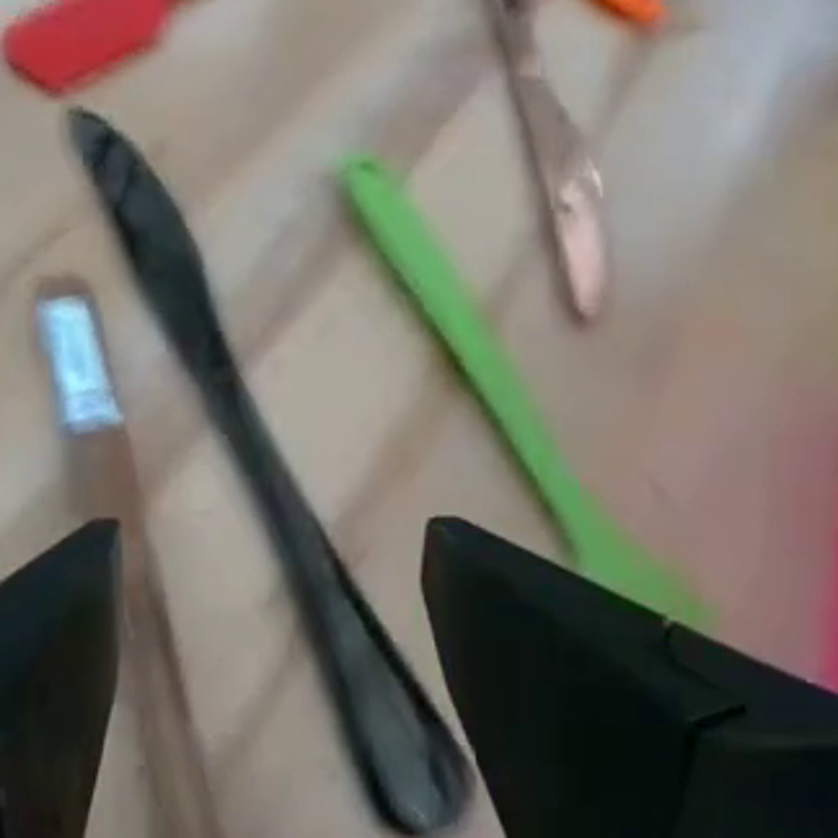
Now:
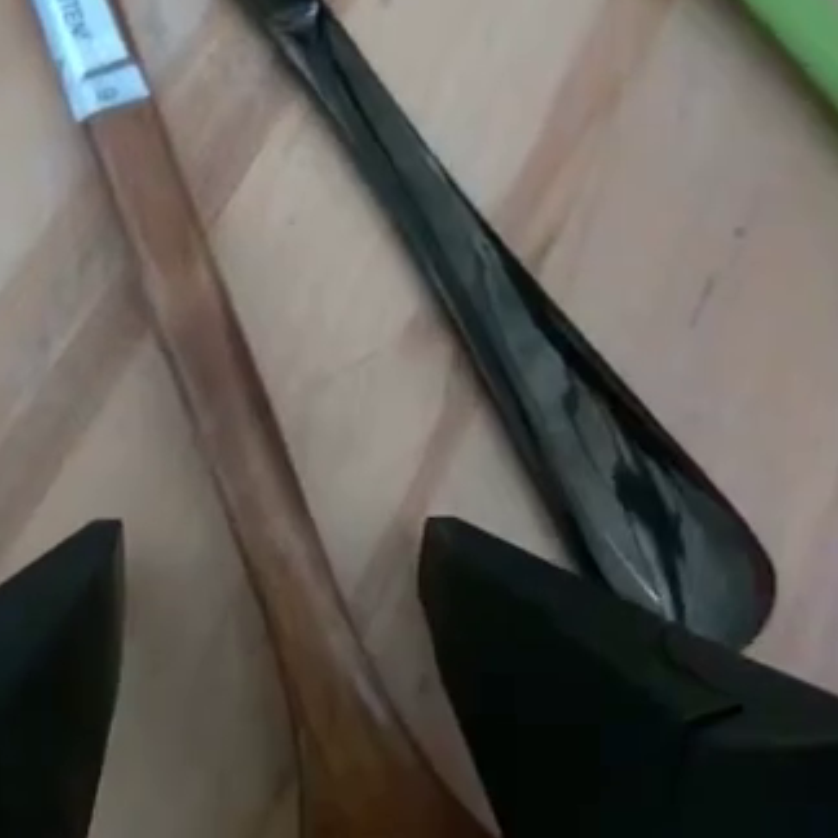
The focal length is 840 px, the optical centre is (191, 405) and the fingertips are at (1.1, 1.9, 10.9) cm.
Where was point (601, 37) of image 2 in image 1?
[408, 422]
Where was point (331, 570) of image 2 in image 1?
[200, 756]
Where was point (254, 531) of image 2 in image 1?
[153, 722]
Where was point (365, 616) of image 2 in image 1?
[218, 792]
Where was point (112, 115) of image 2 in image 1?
[90, 427]
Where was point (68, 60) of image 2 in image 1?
[66, 383]
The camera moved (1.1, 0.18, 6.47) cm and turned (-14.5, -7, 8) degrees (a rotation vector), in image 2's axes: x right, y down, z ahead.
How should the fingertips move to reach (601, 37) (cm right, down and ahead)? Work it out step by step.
In image 1: (408, 422)
Lens distortion: small
With the camera's turn undone = (408, 422) rotated by (14.5, 7, -8) degrees = (516, 162)
Disparity in y = 162 - 37 = 125 px
Pixels from centre = 162 - 405 = -243 px
Depth = (focal length * move down - pixels from centre * move ahead) / disparity = (840 * 0.18 - (-243) * 6.47) / 125 = (151.2 - (-1572.21)) / 125 = 1723.41 / 125 = 13.8 cm
Right of the camera = (x - centre x) * depth / focal length = (601 - 191) * 13.8 / 840 = 6.7 cm
Down from the camera = (y - centre y) * depth / focal length = (37 - 405) * 13.8 / 840 = -6.0 cm
From the fingertips = (right, down, depth) - fingertips = (6.7, -6.0, 13.8) - (1.1, 1.9, 10.9) = (5.6, -7.9, 2.9) cm
Between the fingers? no
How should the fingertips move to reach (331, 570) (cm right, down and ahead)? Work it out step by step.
In image 1: (200, 756)
Lens distortion: small
With the camera's turn undone = (200, 756) rotated by (14.5, 7, -8) degrees = (331, 517)
Disparity in y = 517 - 570 = -53 px
Pixels from centre = 517 - 405 = 112 px
Depth = (focal length * move down - pixels from centre * move ahead) / disparity = (840 * 0.18 - 112 * 6.47) / (-53) = (151.2 - 724.64) / (-53) = -573.44 / (-53) = 10.8 cm
Right of the camera = (x - centre x) * depth / focal length = (331 - 191) * 10.8 / 840 = 1.8 cm
Down from the camera = (y - centre y) * depth / focal length = (570 - 405) * 10.8 / 840 = 2.1 cm
From the fingertips = (right, down, depth) - fingertips = (1.8, 2.1, 10.8) - (1.1, 1.9, 10.9) = (0.7, 0.2, -0.1) cm
Between the fingers? yes
